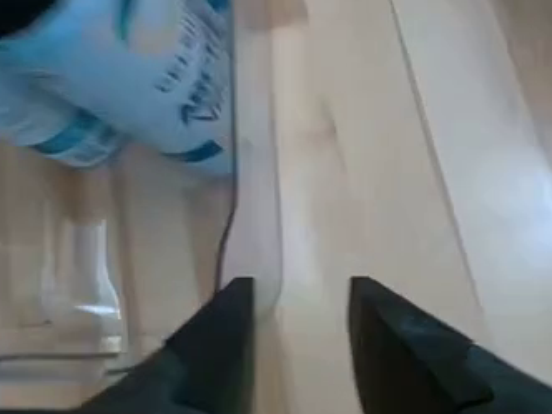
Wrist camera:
What's the range from the camera to the spot at pixel (268, 173)? Answer in cm. No need to be exact. Leave out the unit.
=> 29
I'm trying to figure out if the spot at pixel (195, 180) or the spot at pixel (516, 399) is closer to the camera. Which?
=> spot at pixel (516, 399)
Say the depth of the spot at pixel (17, 253). Answer in cm. No need to be exact. Leave out the unit.
=> 32
Can you measure the spot at pixel (516, 399) to the spot at pixel (17, 253)? Answer in cm. No need to be exact. Leave out the unit.
=> 32
How far away from the viewer does the spot at pixel (270, 187) sit? Answer in cm. No need to be exact. Leave out the unit.
=> 29
